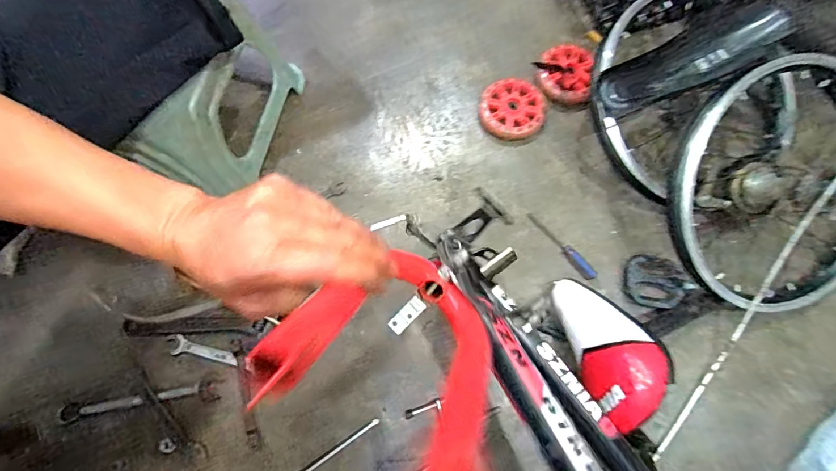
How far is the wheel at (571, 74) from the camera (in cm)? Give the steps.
Opposite edges: (565, 43), (565, 105)
Physical span across the view ~ 9.9 cm
Span in the image = 105 - 43 = 62 px
Focal length ~ 430 px
Distance = focal length * physical span / span in the image = 430 * 9.9 / 62 = 68.7 cm
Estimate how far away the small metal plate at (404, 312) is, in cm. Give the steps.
Opposite edges: (421, 300), (392, 330)
Physical span across the view ~ 3.9 cm
Span in the image = sqrt((421 - 392)**2 + (330 - 300)**2) = 42 px
Distance = focal length * physical span / span in the image = 430 * 3.9 / 42 = 39.9 cm
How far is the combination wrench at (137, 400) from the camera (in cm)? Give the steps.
Opposite edges: (56, 414), (213, 389)
Physical span across the view ~ 20.6 cm
Span in the image = sqrt((213 - 56)**2 + (414 - 389)**2) = 159 px
Distance = focal length * physical span / span in the image = 430 * 20.6 / 159 = 55.7 cm
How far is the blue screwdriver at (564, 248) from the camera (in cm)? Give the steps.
Opposite edges: (528, 213), (594, 278)
Physical span across the view ~ 13.4 cm
Span in the image = sqrt((594 - 528)**2 + (278 - 213)**2) = 93 px
Distance = focal length * physical span / span in the image = 430 * 13.4 / 93 = 62.0 cm
